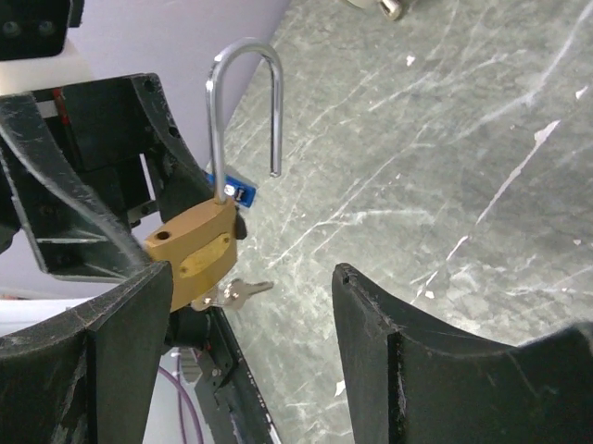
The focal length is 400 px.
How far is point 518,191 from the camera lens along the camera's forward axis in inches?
13.46

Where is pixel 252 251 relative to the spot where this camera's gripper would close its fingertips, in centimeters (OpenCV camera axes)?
(-5.1, 2.6, 45.6)

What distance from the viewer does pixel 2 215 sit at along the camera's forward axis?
293 mm

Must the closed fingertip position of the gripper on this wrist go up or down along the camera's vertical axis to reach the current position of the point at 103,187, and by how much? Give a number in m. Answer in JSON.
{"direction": "up", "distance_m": 0.040}

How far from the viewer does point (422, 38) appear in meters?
0.451

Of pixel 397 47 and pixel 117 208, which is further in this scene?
pixel 397 47

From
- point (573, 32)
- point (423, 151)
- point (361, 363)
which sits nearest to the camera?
point (361, 363)

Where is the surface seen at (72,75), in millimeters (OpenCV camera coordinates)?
(-135, -89, 232)

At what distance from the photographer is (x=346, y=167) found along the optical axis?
494 millimetres

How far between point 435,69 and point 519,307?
9.89 inches

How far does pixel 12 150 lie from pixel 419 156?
0.354 m

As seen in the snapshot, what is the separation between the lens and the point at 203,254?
0.686ft

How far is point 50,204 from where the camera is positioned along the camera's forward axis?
0.692ft

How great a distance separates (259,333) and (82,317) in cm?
47.8

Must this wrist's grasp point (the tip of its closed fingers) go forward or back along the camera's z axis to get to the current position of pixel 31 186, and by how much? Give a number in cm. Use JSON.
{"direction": "forward", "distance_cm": 5.5}

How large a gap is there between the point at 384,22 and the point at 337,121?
5.14 inches

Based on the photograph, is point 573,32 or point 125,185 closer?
point 125,185

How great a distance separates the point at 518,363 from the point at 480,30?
437 millimetres

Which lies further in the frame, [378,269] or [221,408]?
[221,408]

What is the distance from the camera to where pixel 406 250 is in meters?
0.408

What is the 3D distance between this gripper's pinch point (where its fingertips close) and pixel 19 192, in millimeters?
144

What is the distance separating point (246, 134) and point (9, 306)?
0.431 m

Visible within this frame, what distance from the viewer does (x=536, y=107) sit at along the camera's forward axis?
346 mm

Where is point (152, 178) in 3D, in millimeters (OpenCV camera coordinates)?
(-98, -30, 265)

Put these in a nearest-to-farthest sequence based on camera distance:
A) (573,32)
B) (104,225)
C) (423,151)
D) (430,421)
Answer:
(430,421), (104,225), (573,32), (423,151)

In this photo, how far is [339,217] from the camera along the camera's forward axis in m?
0.484

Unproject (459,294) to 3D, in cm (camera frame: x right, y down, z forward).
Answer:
(14.1, 6.3, 35.9)
